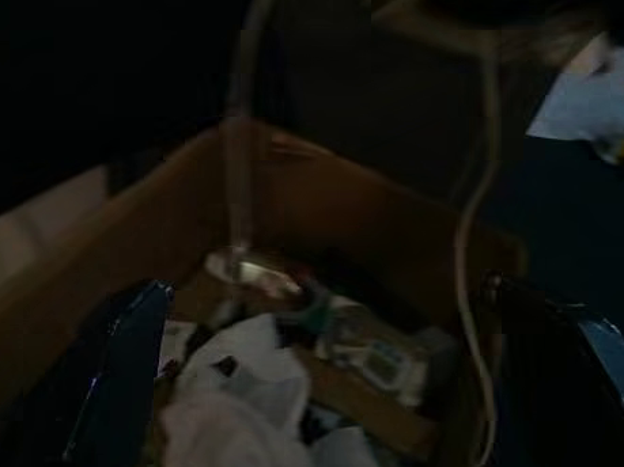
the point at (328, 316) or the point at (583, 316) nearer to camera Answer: Measured from the camera, the closer of the point at (328, 316) and the point at (583, 316) is the point at (583, 316).
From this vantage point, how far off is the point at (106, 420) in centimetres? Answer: Looking through the camera, the point at (106, 420) is about 7.7 cm away.
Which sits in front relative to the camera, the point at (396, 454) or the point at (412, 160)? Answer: Between the point at (396, 454) and the point at (412, 160), the one closer to the camera is the point at (396, 454).
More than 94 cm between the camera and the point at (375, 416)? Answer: no
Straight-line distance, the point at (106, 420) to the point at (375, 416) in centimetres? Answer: The Euclidean distance from the point at (106, 420) to the point at (375, 416) measures 42.0 cm.
